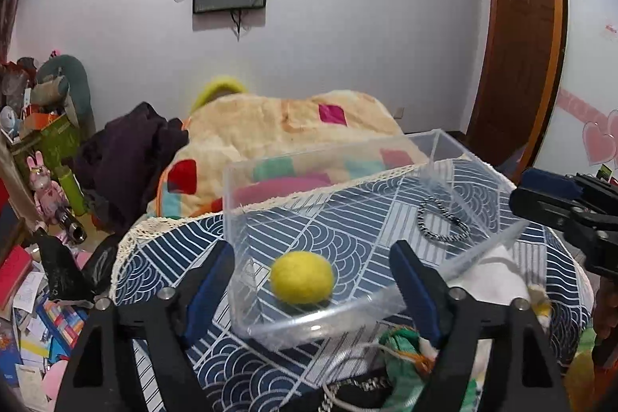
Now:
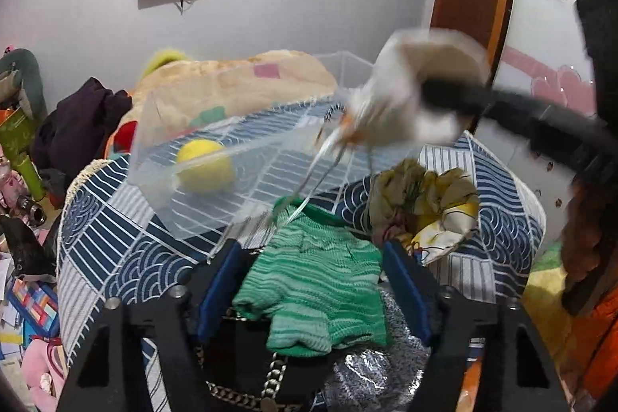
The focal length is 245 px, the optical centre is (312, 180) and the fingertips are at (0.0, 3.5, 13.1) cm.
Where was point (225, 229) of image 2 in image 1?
[323, 342]
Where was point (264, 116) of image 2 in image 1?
[351, 196]
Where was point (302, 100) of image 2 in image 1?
[388, 177]
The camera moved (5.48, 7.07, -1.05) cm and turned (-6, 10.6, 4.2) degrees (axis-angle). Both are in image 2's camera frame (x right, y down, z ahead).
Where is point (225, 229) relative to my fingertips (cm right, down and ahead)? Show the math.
Same point in image 1: (323, 342)
Lens distortion: too large to triangulate
Depth by eye ~ 18.4 cm
Right of the camera ~ -7.0 cm
Down from the camera ~ 3.9 cm
From the fingertips = (right, down, depth) - fingertips = (-7.0, 3.9, 18.4) - (0.0, 3.5, 13.1) = (-7.0, 0.4, 5.3) cm
Between the fingers? no
